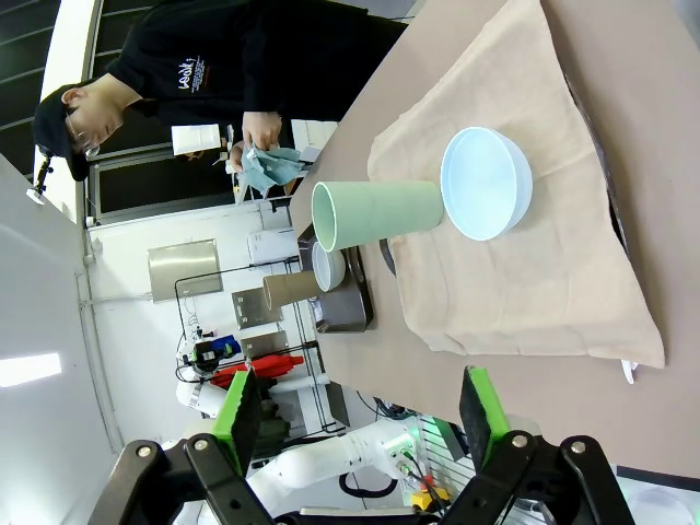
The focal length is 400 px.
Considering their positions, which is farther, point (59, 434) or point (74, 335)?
point (74, 335)

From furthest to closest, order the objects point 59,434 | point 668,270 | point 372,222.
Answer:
point 59,434 > point 372,222 > point 668,270

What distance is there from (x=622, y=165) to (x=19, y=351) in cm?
328.7

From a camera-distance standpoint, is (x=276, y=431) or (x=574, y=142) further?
(x=276, y=431)

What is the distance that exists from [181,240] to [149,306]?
90.3cm

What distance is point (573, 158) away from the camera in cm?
31.0

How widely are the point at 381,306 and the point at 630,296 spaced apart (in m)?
0.529

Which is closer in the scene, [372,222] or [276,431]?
[372,222]

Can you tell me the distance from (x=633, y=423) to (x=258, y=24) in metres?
0.883

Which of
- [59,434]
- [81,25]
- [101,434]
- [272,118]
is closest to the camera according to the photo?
[272,118]

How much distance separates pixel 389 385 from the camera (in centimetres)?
79.0

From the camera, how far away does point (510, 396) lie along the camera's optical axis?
0.458 metres

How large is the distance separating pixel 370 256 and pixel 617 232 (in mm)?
530

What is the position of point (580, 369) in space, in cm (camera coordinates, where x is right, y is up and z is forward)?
(22.9, -10.0, 35.3)

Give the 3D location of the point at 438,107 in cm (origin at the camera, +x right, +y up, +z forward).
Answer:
(10.4, 20.5, 46.5)

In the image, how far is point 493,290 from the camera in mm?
441

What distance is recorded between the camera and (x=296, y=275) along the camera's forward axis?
100.4 cm

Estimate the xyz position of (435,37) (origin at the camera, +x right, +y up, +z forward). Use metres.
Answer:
(0.106, 0.307, 0.454)

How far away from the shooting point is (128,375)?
13.182ft

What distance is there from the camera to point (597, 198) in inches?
11.63

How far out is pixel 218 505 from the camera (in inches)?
2.97

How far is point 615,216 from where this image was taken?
10.54 inches

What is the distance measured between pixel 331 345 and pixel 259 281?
3.878 metres
